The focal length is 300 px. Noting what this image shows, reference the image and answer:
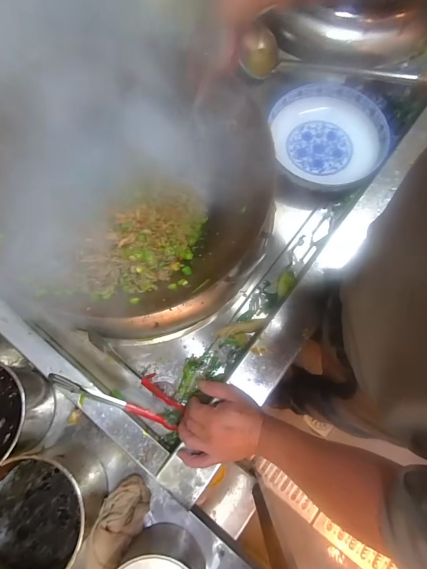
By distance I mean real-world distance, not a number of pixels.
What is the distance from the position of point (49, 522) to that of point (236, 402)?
0.29m

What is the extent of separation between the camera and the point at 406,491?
0.27 m

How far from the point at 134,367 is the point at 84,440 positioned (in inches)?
5.23

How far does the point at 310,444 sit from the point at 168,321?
11.36 inches

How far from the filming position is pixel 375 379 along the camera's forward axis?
0.966 ft

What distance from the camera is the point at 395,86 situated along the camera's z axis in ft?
2.02

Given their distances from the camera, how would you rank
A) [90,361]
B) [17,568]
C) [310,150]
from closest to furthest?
[17,568]
[90,361]
[310,150]

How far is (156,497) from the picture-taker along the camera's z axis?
482mm

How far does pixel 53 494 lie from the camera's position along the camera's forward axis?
41.0cm

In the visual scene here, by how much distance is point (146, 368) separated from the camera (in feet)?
1.79

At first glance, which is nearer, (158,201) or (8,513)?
(8,513)

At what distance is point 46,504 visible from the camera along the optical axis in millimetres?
407

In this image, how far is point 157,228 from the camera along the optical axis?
54.1 cm

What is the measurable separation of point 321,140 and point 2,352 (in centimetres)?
75.3

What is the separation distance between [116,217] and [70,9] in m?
0.52

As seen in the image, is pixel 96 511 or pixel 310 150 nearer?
pixel 96 511

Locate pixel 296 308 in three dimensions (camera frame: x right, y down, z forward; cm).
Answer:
(14.2, 4.1, 51.4)

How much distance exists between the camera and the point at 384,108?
65.4 centimetres

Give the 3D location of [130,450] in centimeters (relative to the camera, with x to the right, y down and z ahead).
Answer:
(-12.9, 25.9, 46.9)

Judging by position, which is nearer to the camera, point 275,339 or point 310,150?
point 275,339

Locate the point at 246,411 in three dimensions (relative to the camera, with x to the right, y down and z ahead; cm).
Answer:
(4.7, 18.2, 43.3)

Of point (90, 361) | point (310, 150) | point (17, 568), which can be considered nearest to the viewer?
point (17, 568)

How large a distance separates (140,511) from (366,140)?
2.585ft
